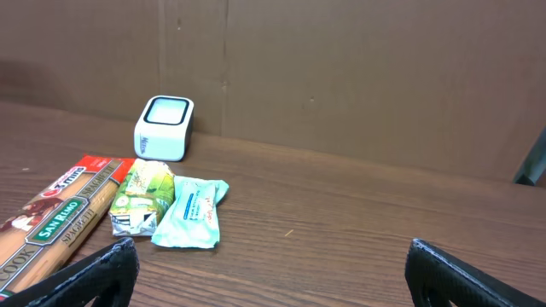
Operator: Give the lateral move that would center the gripper on the spaghetti pack at (43, 234). Give it in cm. Round it.
Robot: 23 to the left
Operator: Does the end effector need a leftward or rightward shift to align with the teal packet?
Robot: left
Operator: Quick check: fingertips to the spaghetti pack at (43, 234), along the approach axis, how far? Give it in cm. Round it. Digits only.
Robot: 15
